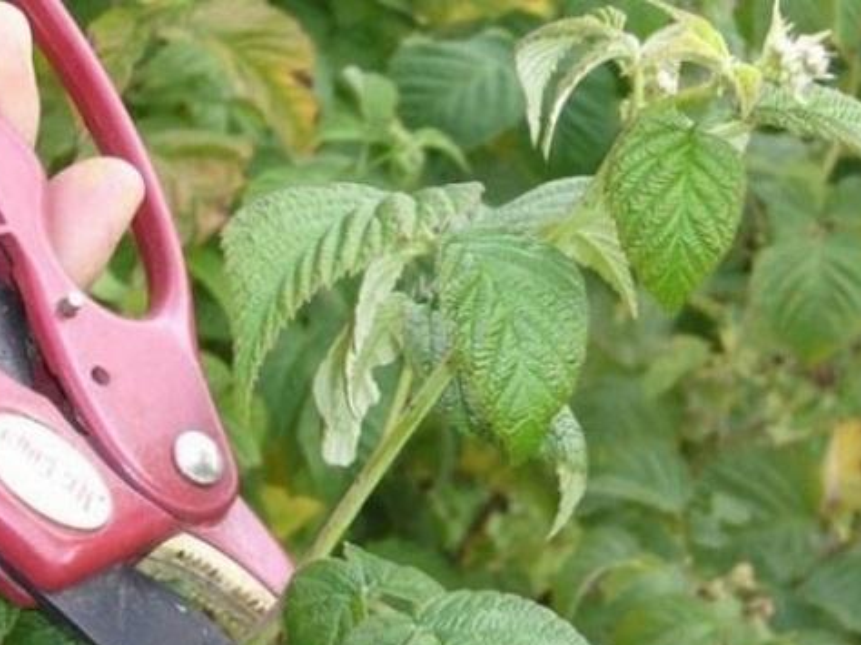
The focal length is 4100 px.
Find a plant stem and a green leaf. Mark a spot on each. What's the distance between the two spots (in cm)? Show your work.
Plant stem: at (362, 484), depth: about 81.2 cm
Green leaf: at (318, 251), depth: about 80.3 cm
Offset across the image: about 4.7 cm
Depth offset = 81.2 - 80.3 = 0.9 cm
Straight-line distance = sqrt(offset across the image^2 + depth offset^2) = sqrt(4.7^2 + 0.9^2) = 4.8 cm
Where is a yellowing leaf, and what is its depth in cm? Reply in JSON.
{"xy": [845, 460], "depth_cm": 134.9}
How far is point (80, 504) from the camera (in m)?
0.75
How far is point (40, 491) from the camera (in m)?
0.74
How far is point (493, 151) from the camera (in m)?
1.22
